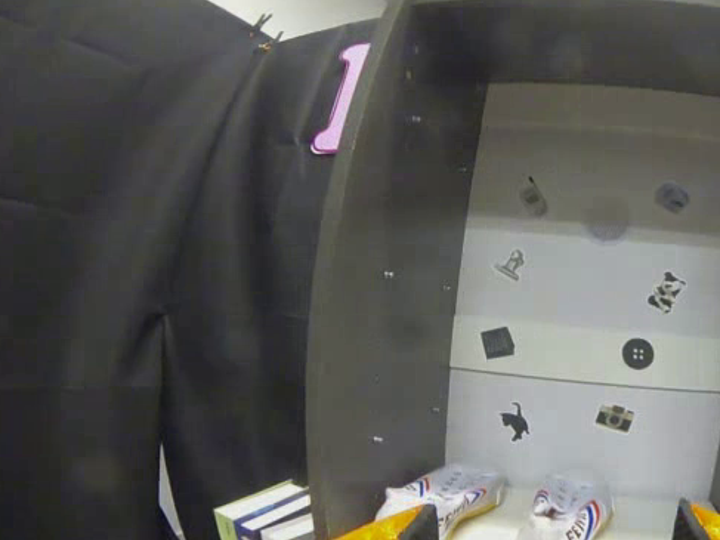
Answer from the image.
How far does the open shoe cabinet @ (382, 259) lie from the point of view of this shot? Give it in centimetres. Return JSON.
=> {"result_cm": 40.2}
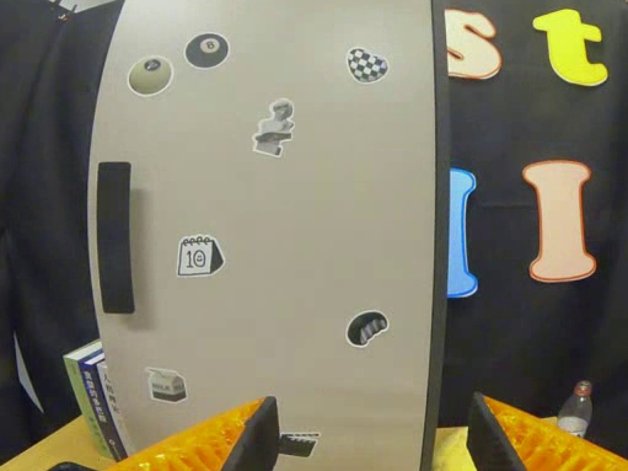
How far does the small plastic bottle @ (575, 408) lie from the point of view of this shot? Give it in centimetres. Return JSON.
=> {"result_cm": 50.5}
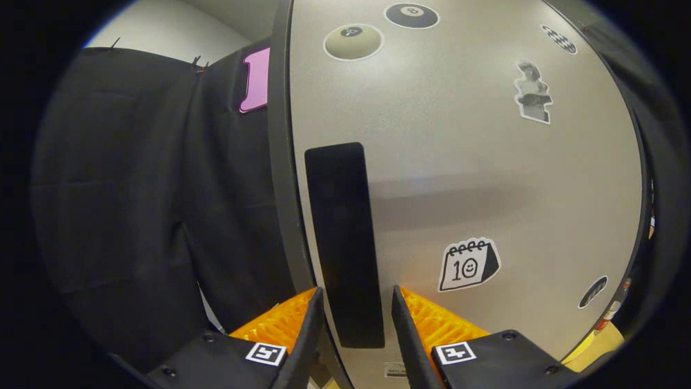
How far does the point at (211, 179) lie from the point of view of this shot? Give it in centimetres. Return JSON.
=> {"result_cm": 62.6}
